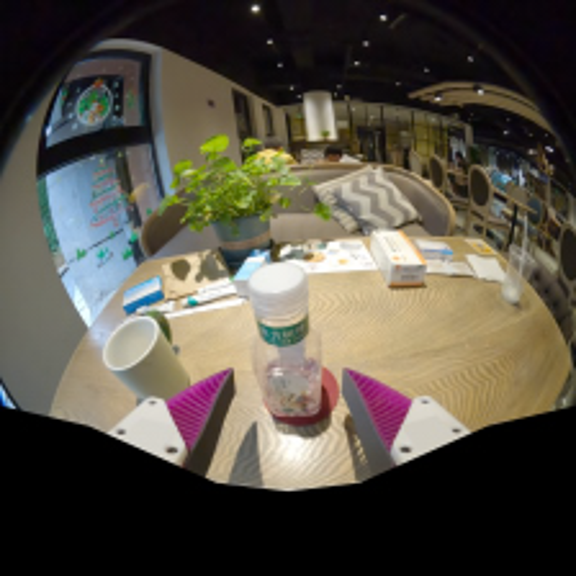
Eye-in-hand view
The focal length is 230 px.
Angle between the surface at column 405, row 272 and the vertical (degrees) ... 1
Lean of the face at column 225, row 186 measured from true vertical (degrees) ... 24
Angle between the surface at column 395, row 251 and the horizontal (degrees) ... 1
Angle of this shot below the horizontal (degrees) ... 36
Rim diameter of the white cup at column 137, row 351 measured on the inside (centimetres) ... 8
